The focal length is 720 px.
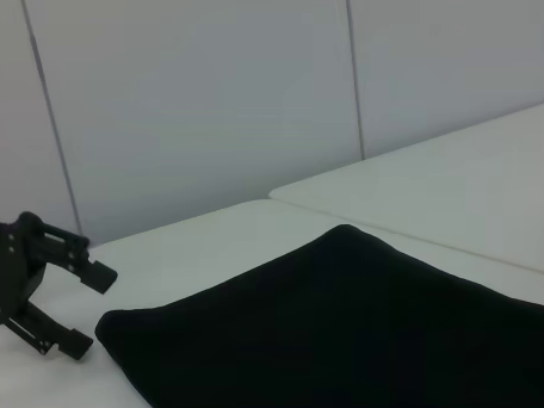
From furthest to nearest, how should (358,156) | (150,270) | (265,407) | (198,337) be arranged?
(358,156) > (150,270) > (198,337) > (265,407)

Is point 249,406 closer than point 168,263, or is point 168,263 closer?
point 249,406

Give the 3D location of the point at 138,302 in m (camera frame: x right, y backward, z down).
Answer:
(-0.111, -0.595, 0.082)

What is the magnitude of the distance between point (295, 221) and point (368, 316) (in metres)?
0.261

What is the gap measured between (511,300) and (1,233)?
0.344 m

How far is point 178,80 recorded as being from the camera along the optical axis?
0.847 meters

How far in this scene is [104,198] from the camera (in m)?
0.833

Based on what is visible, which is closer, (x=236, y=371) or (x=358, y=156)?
(x=236, y=371)

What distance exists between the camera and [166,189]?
2.835ft

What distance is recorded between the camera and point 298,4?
35.27 inches

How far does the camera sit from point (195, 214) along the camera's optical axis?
0.887 m

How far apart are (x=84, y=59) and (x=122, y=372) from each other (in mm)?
432

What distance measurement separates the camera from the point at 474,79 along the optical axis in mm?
1040

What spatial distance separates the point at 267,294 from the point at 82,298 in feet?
0.580

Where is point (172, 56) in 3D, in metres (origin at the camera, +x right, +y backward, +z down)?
(-0.115, -0.838, -0.170)

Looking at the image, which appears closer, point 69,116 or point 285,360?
point 285,360

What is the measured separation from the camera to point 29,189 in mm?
793

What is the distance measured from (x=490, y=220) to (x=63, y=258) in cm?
38.6

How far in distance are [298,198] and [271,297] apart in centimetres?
29.8

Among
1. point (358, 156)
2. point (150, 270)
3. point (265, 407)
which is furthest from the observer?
point (358, 156)

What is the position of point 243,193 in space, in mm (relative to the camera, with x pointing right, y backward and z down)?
(-35, -912, -13)

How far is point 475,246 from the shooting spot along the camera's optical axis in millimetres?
607

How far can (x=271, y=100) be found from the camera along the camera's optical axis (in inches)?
35.61
